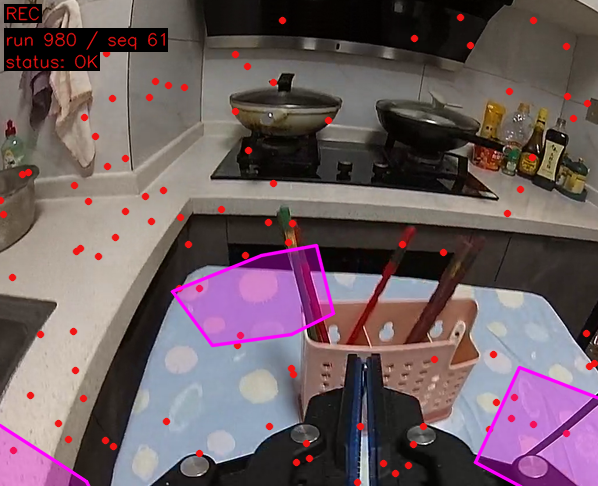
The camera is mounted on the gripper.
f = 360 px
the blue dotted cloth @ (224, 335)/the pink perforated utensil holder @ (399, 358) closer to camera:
The pink perforated utensil holder
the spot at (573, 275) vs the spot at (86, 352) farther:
The spot at (573, 275)
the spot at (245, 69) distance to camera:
115.8cm
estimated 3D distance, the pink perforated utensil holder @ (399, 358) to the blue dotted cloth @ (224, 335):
27.1cm
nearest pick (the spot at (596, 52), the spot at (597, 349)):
The spot at (596, 52)
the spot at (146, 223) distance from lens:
64.1cm
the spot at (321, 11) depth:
94.8cm
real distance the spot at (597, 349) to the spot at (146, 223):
172.9cm
